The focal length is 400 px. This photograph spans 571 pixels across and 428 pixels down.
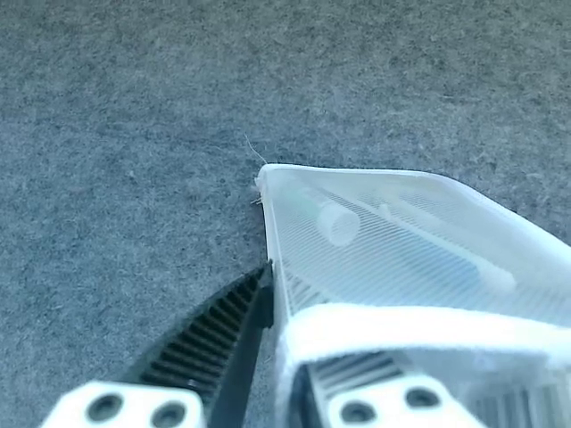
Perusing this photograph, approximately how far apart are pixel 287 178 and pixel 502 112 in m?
0.159

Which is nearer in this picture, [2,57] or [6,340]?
[6,340]

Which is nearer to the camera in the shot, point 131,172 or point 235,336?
point 235,336

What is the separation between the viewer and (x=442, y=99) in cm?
29.3

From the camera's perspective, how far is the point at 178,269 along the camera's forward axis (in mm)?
288

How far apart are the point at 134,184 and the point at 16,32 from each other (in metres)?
0.179

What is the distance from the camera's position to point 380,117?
29.5 centimetres

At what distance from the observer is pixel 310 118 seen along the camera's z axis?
0.301 metres

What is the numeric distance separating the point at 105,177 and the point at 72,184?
2.7cm

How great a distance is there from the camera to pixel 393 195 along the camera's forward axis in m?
0.264

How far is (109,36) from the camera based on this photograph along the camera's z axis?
33.2 centimetres

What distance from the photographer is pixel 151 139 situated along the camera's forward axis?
0.310 meters

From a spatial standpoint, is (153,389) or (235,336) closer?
(153,389)

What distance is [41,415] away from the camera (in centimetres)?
27.9

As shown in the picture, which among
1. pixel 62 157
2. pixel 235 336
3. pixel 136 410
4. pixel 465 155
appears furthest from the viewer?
pixel 62 157

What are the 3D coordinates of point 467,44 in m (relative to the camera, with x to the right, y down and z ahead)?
(0.135, -0.126, 0.300)

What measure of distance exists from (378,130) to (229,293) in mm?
209

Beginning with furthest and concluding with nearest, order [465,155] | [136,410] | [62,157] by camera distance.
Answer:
[62,157] → [465,155] → [136,410]

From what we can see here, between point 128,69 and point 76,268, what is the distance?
0.161 meters

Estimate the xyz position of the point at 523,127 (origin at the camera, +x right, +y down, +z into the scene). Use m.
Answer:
(0.167, -0.061, 0.283)

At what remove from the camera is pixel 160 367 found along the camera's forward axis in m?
0.087

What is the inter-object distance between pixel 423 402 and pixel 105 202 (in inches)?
11.14

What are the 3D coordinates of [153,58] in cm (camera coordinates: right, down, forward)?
(-10.5, -12.5, 32.4)
